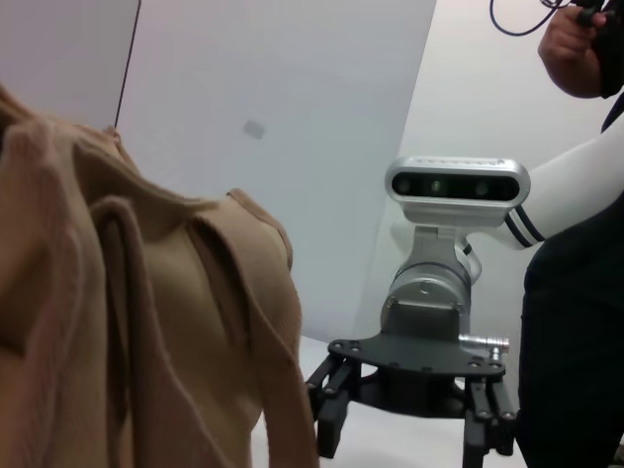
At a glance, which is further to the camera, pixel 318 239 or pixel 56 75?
pixel 318 239

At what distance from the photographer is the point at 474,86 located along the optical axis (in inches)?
67.52

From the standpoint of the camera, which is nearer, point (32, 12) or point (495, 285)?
point (32, 12)

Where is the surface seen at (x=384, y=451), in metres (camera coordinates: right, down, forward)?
(0.059, 0.179, 0.499)

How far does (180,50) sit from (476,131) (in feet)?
3.71

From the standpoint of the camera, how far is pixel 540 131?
170.2cm

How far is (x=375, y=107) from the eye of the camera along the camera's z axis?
2.595 feet

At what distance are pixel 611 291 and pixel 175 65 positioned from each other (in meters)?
0.64

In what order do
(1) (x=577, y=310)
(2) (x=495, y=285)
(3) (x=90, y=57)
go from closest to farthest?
(3) (x=90, y=57)
(1) (x=577, y=310)
(2) (x=495, y=285)

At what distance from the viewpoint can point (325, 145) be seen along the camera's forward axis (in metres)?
0.80

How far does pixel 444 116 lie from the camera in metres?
1.74

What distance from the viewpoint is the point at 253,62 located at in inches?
31.32

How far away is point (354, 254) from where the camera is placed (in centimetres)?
81.7

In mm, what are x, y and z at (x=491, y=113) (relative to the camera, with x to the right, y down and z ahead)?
(507, -340, 1718)

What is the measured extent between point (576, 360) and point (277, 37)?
0.59 meters

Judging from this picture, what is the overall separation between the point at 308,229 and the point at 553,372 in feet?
1.32

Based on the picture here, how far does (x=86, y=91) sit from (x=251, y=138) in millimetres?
212

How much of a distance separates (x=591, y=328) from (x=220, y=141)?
0.56 metres

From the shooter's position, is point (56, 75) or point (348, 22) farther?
point (348, 22)

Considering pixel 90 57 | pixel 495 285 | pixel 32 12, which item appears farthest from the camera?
pixel 495 285

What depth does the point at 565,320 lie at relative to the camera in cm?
84.5

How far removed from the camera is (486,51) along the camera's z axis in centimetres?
170.1

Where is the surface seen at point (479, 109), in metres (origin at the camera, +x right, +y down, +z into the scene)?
(0.472, -0.352, 1.721)
